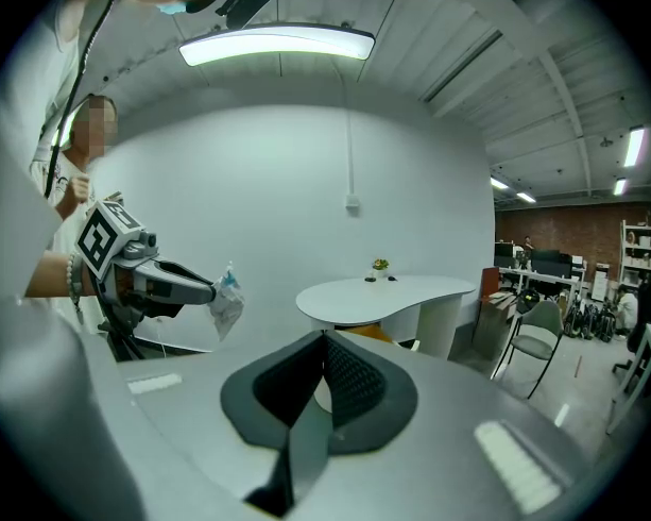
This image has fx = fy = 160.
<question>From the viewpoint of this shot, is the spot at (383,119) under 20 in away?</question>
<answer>nope</answer>
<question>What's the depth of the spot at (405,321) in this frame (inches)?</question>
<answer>about 52.8 in</answer>
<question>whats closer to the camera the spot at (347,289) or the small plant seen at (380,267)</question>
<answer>the spot at (347,289)</answer>
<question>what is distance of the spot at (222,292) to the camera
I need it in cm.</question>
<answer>about 19.9 cm</answer>
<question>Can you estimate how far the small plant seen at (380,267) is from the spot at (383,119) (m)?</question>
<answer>about 1.307 m</answer>
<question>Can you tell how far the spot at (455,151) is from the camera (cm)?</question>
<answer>about 121.3 cm</answer>
